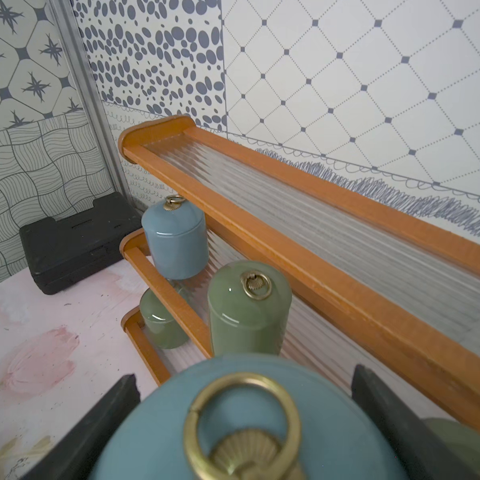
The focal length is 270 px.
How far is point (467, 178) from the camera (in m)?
0.287
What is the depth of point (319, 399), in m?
0.067
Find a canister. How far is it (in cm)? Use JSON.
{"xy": [173, 219], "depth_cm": 31.1}
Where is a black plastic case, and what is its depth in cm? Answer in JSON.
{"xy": [69, 247], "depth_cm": 54.4}
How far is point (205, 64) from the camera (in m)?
0.415
